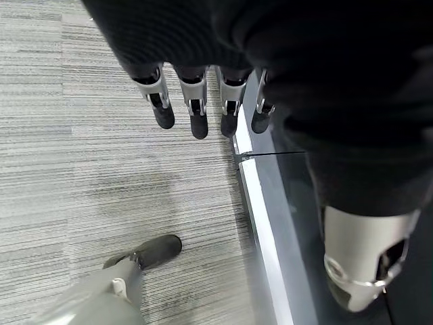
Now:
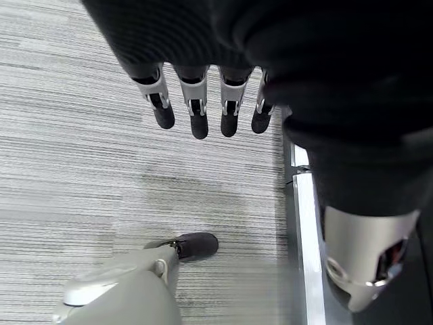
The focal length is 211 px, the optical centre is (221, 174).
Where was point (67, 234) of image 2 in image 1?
[14, 273]
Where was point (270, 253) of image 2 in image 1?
[232, 238]
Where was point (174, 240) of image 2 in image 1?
[134, 251]
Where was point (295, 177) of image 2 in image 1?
[240, 164]
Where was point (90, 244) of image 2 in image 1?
[43, 276]
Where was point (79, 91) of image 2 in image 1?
out of view
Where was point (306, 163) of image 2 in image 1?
[249, 150]
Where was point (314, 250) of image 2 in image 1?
[267, 228]
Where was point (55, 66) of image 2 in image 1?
out of view
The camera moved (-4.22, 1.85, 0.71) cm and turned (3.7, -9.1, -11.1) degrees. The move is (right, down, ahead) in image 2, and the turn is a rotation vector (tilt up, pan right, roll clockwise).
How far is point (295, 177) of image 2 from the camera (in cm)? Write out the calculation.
Same point in image 1: (240, 164)
Lens distortion: small
Without the rotation = (240, 164) rotated by (-3.7, 9.1, 11.1) degrees = (275, 185)
Disparity in x = 275 - 295 = -20 px
Pixels from centre = 275 - 221 = 54 px
Depth = (focal length * move right - pixels from centre * move ahead) / disparity = (211 * (-4.22) - 54 * 0.71) / (-20) = (-890.42 - 38.34) / (-20) = -928.76 / (-20) = 46.4 cm
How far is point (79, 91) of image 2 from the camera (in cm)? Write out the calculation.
Same point in image 1: out of view, so can't triangulate
Depth: about 55.6 cm
